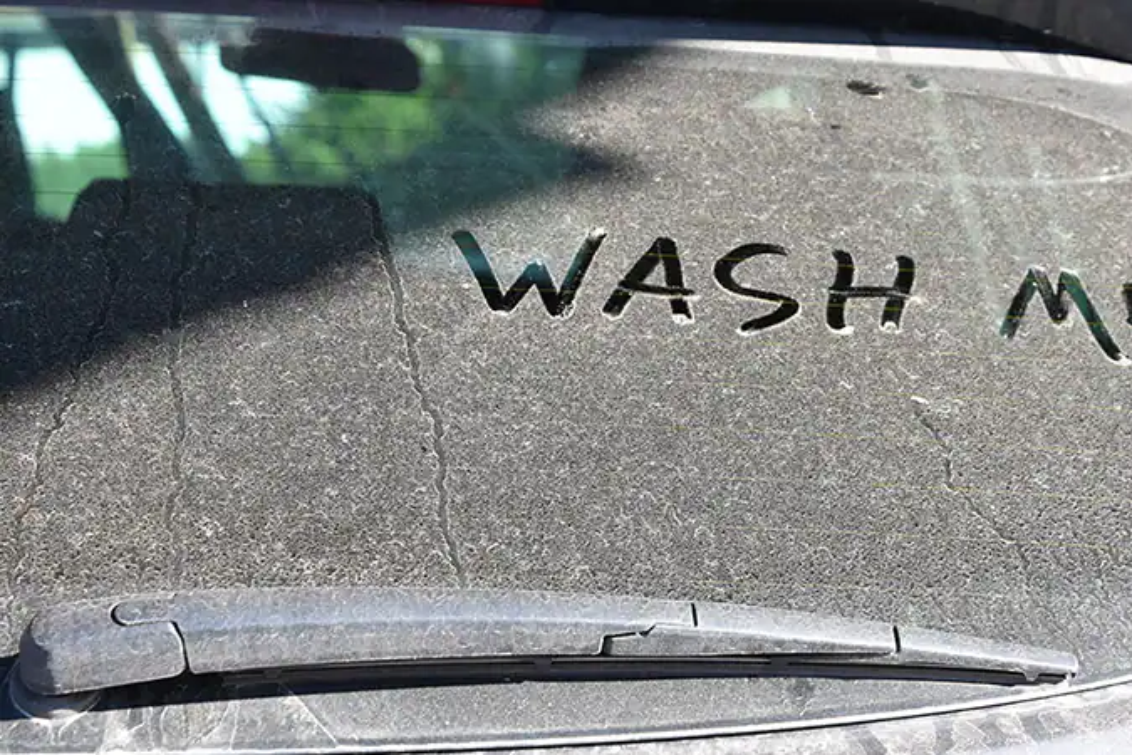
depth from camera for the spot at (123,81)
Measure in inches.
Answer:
approx. 41.0 inches
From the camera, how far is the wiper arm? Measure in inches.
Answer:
approx. 30.4 inches
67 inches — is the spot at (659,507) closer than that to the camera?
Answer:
yes
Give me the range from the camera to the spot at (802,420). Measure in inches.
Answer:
approx. 35.0 inches
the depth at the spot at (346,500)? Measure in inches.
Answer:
approx. 32.7 inches
